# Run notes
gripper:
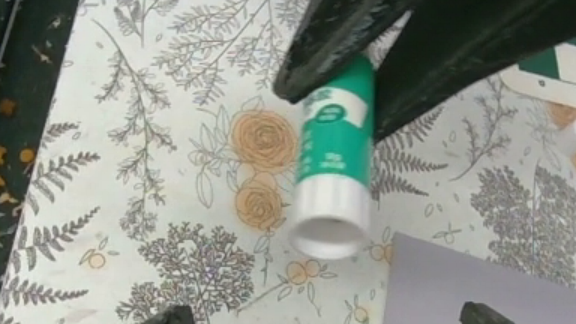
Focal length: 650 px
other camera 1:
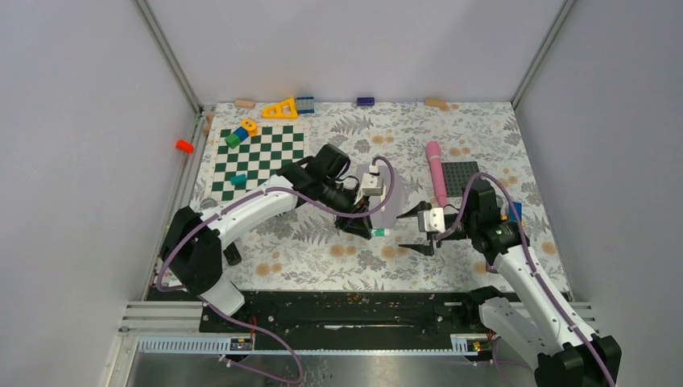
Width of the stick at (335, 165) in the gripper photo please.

2cm.

